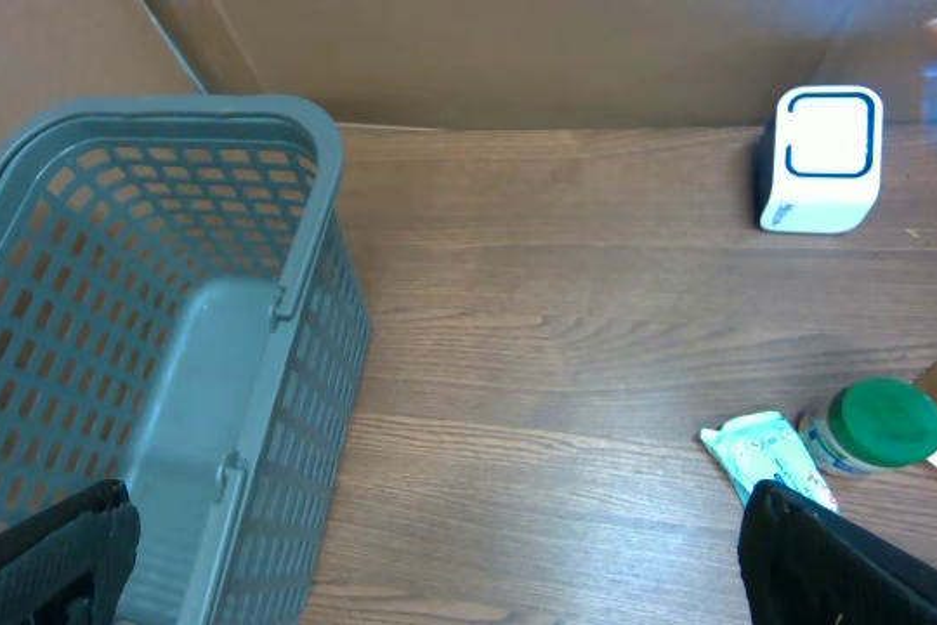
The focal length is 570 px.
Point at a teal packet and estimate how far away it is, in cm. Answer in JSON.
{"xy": [759, 450], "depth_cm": 48.1}
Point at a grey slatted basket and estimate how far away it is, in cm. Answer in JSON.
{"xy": [129, 346], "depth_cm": 59.0}
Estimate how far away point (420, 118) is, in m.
0.774
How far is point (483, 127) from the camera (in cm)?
75.7
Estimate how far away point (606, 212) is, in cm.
63.7
